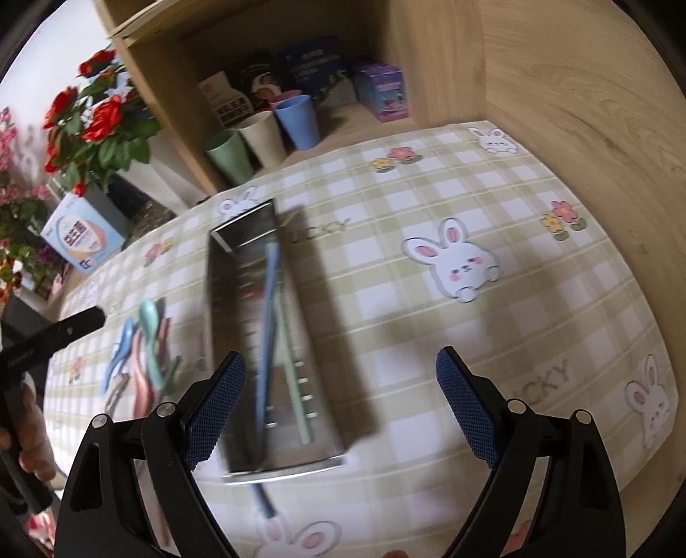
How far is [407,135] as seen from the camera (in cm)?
38.8

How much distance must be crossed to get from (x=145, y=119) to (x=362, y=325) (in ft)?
1.416

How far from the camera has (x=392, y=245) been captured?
27.0 centimetres

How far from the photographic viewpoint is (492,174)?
29.4cm

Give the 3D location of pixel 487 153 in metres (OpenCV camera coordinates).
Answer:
(0.224, -0.199, 0.320)

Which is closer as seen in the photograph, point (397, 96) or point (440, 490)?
point (440, 490)

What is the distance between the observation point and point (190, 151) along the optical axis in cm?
35.1

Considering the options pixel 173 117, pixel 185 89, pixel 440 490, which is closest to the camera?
pixel 440 490

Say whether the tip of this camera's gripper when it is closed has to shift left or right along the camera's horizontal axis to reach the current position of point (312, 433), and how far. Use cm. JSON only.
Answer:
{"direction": "left", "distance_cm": 2.2}

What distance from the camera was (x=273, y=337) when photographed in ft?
0.805

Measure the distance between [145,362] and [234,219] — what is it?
0.225 m

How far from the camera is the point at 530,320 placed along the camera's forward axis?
0.189 metres

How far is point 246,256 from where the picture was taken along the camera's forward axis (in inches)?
12.60

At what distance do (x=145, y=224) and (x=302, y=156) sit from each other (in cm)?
45.1

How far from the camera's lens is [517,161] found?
0.975ft

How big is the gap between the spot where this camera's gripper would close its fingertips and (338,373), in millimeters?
92

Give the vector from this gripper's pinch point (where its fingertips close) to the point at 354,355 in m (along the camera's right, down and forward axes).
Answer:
(0.012, 0.023, 0.090)

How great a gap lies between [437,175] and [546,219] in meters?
0.155

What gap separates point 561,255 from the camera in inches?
8.20

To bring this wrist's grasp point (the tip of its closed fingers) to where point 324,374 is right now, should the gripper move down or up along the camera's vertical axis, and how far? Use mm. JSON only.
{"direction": "down", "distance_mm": 39}

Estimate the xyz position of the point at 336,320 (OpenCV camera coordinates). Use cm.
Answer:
(-0.2, 3.2, 24.1)

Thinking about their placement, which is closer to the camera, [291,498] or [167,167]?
[291,498]

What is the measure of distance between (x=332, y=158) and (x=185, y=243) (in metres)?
0.277

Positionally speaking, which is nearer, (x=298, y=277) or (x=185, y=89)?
(x=298, y=277)

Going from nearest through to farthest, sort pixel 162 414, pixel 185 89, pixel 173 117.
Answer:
pixel 162 414 < pixel 173 117 < pixel 185 89

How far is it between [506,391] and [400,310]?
118 millimetres

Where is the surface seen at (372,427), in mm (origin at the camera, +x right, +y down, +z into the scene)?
(26, 110, 183)
